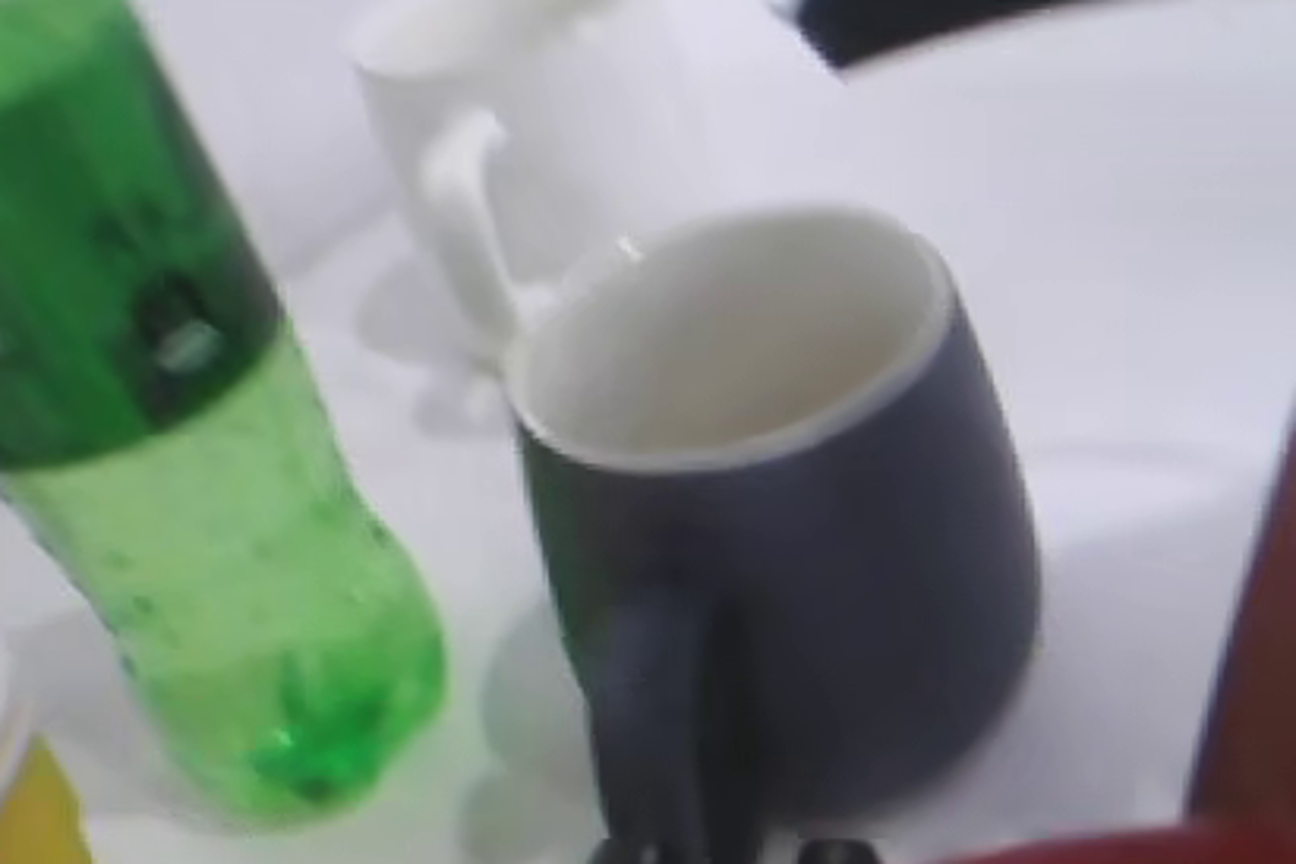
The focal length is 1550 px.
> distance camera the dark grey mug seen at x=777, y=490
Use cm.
It's 23.4 cm away.
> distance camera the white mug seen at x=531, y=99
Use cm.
It's 38.6 cm away.
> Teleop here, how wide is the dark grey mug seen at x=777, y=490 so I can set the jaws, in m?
The dark grey mug seen at x=777, y=490: about 0.084 m.
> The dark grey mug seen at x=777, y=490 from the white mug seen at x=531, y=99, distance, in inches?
That's roughly 7.5 in.
